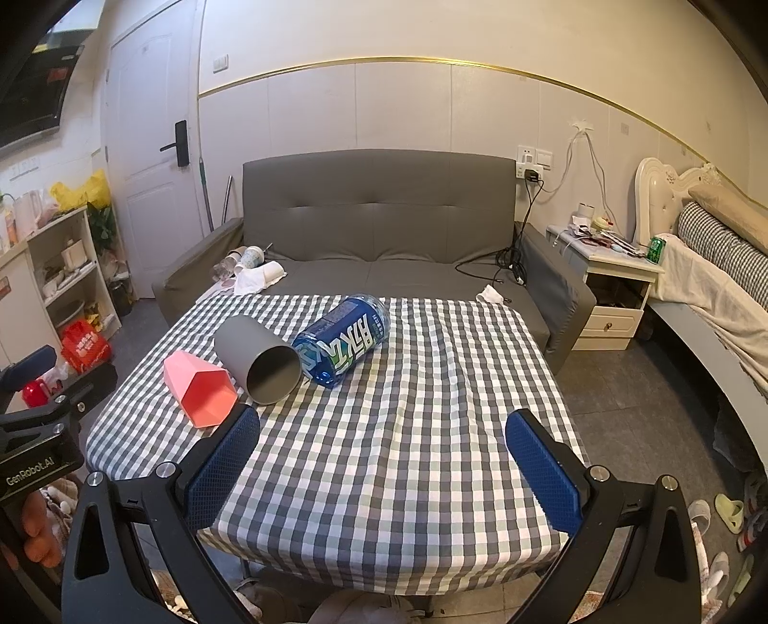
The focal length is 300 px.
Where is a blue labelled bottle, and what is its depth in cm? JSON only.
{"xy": [337, 341], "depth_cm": 30.1}
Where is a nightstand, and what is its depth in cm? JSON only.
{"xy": [609, 269], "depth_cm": 88.8}
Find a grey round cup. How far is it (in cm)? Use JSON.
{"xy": [257, 354], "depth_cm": 26.8}
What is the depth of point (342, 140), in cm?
108.1
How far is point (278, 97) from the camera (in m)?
0.967
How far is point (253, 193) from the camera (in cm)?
112.5
